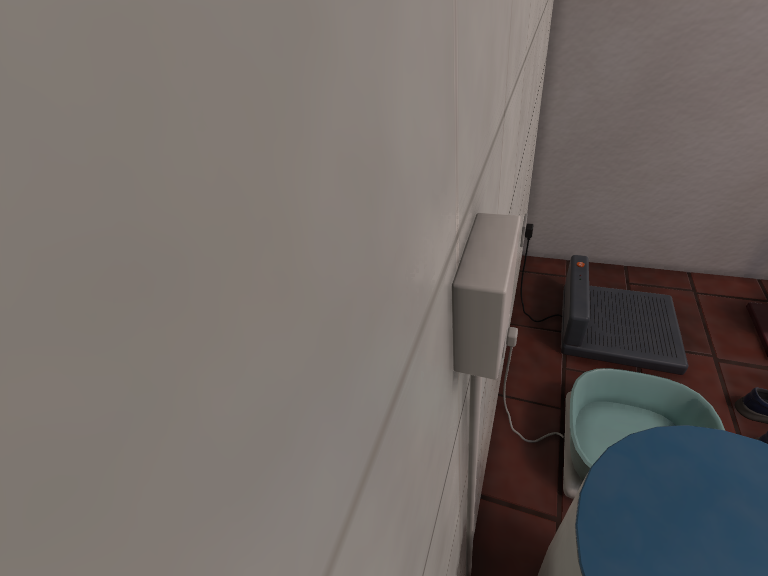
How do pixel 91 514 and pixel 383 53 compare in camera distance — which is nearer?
pixel 91 514

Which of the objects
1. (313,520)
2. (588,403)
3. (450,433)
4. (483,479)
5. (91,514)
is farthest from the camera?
(588,403)

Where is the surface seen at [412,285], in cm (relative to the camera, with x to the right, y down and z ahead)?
(1.1, -0.1, 14.5)

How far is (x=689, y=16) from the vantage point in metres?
1.087

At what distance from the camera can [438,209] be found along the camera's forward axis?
0.549 ft

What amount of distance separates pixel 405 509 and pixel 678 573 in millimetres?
406

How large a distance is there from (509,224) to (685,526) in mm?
429

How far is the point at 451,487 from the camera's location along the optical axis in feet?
1.175

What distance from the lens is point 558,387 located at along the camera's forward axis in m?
1.250

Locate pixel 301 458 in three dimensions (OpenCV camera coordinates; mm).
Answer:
(-18, 36, 83)

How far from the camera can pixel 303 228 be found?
7.2cm

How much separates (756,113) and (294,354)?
167.1cm

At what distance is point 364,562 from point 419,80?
162 mm

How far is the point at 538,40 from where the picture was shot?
0.703 m

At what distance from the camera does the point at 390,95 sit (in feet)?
0.333

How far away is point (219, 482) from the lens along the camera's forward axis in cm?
6.0

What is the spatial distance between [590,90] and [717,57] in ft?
1.062

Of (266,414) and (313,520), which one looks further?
(313,520)

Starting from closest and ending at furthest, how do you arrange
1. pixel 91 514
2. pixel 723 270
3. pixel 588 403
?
1. pixel 91 514
2. pixel 588 403
3. pixel 723 270

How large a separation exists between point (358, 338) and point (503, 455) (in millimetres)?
1163

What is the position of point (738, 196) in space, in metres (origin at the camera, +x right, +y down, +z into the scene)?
(1.211, -0.313, 1.330)

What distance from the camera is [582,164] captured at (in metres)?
1.436

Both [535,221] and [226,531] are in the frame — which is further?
[535,221]
